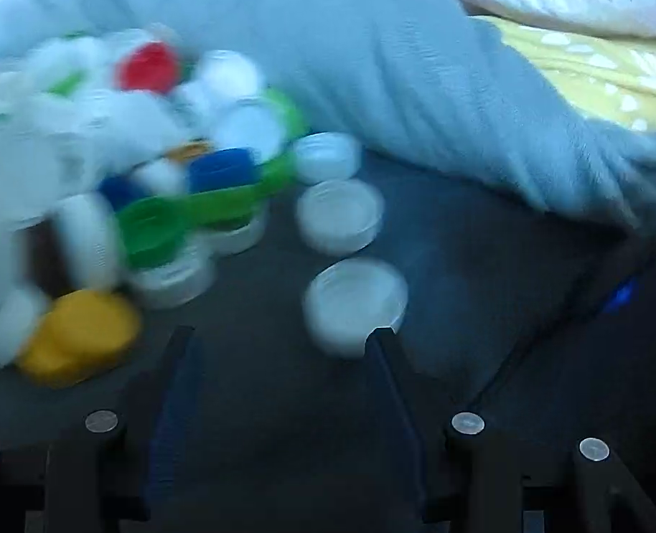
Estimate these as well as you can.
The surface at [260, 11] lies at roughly 206 mm from the camera.
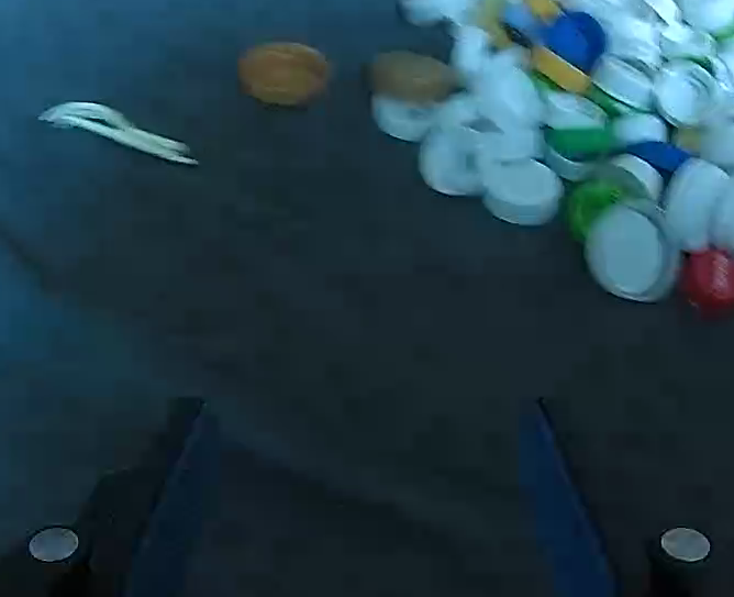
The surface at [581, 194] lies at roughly 282 mm from the camera.
